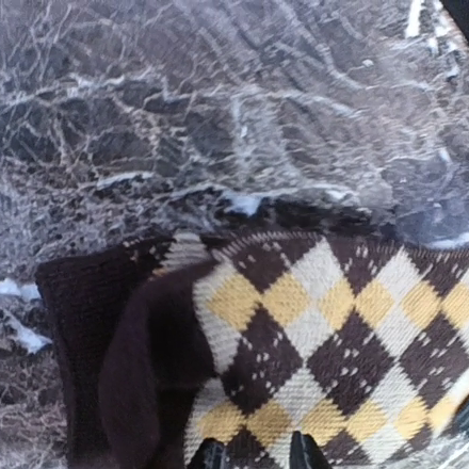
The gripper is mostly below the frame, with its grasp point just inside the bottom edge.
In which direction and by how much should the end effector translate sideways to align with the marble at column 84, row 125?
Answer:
Left: 1.7 in
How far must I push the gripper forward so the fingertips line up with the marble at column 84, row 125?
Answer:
Around 1.0 in
